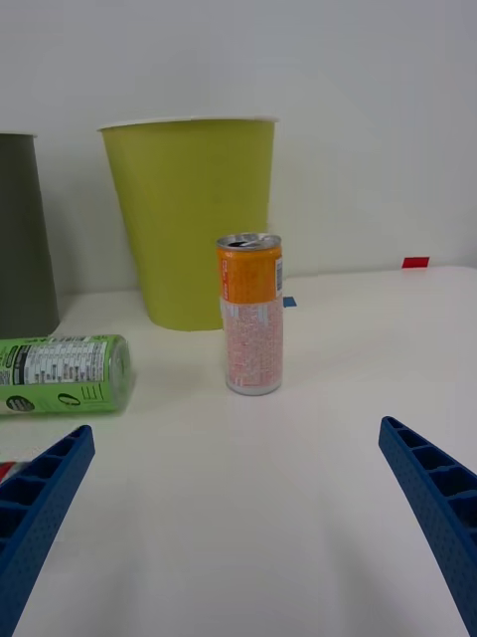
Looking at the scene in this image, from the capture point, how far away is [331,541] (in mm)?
215

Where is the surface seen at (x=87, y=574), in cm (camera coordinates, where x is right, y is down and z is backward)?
(-7.9, 13.5, -20.5)

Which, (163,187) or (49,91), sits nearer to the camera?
(163,187)

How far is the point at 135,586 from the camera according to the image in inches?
7.80

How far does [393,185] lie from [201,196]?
1.152 feet

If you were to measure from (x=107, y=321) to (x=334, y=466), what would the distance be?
1.157 feet

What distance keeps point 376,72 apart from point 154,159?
35.9 centimetres

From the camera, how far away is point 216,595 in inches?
7.56

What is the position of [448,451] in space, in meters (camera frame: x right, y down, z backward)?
(0.149, 0.093, -0.273)

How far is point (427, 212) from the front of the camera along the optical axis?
620mm

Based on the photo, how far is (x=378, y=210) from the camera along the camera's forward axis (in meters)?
0.61

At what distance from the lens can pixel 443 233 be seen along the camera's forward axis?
0.64 metres

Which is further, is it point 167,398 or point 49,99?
point 49,99

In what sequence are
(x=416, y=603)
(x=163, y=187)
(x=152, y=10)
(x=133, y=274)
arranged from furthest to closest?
(x=133, y=274), (x=152, y=10), (x=163, y=187), (x=416, y=603)

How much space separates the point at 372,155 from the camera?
575 millimetres

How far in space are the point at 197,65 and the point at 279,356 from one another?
411mm

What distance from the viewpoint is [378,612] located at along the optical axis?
0.18 metres

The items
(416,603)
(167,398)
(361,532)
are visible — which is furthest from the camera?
(167,398)

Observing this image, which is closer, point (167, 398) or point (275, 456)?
point (275, 456)

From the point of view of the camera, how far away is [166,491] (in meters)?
0.25

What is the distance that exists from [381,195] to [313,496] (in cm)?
50.0

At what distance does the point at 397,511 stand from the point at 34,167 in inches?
18.85

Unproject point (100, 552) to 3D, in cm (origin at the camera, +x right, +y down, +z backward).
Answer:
(-7.6, 13.0, -21.6)
